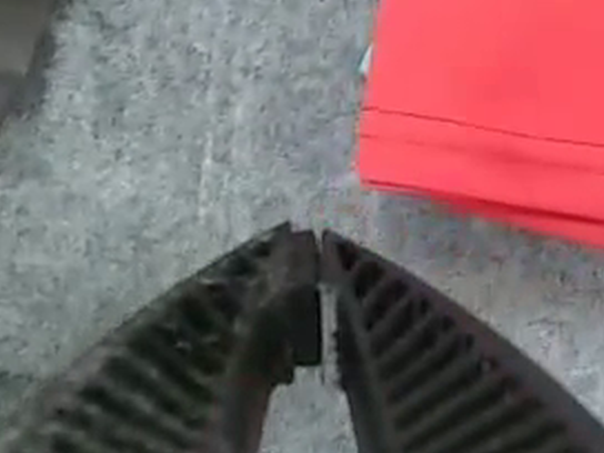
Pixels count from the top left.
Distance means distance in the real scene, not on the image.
The distance separating pixel 54,198 and pixel 238,165 is roughly 2.0 inches.
The range from the camera to pixel 212,61 is 11.3 inches.
From where the picture was taken, pixel 169,116 is about 11.2 inches away.
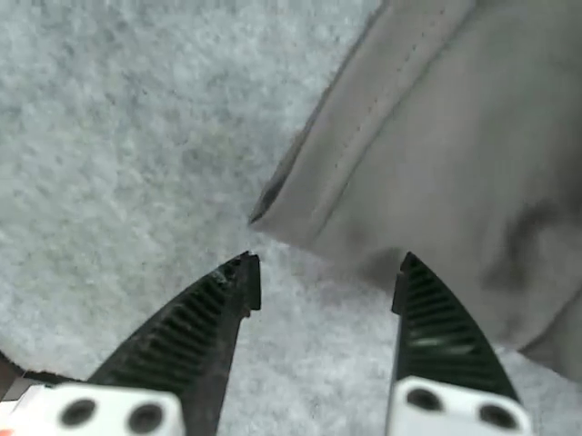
The distance separating pixel 25,370 and pixel 319,193 is roughly 8.0 inches.
The range from the camera to pixel 158,134 is 4.8 inches.
From where the picture was taken, pixel 431,415 is about 2.7 inches away.
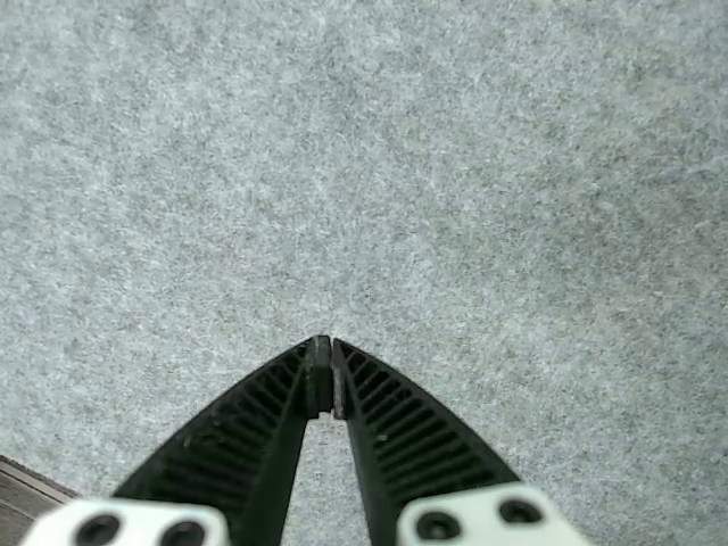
The distance separating pixel 98,61 and pixel 718,485 is roughly 13.7 inches.
The range from the camera to pixel 98,61 is 8.7 inches.
From where the picture was taken, pixel 555,397 is about 9.7 inches away.
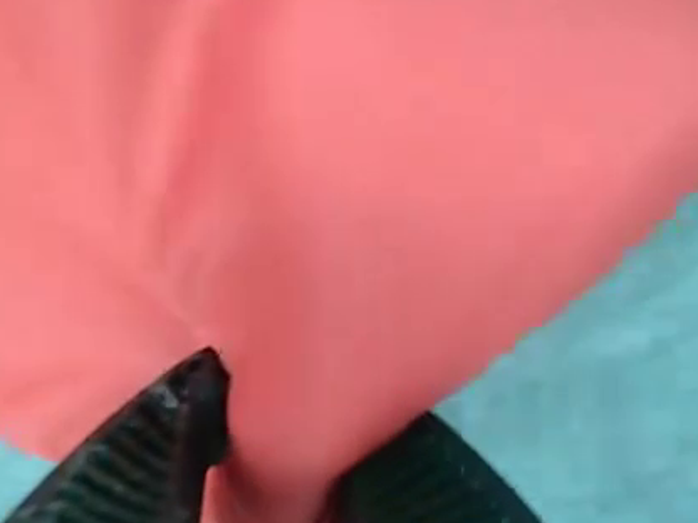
The distance separating pixel 504,72 and pixel 356,471 is roughly 2.7 inches.
The range from the camera to pixel 504,72 is 5.0 inches.
From where the picture was taken, pixel 428,502 is about 3.8 inches away.
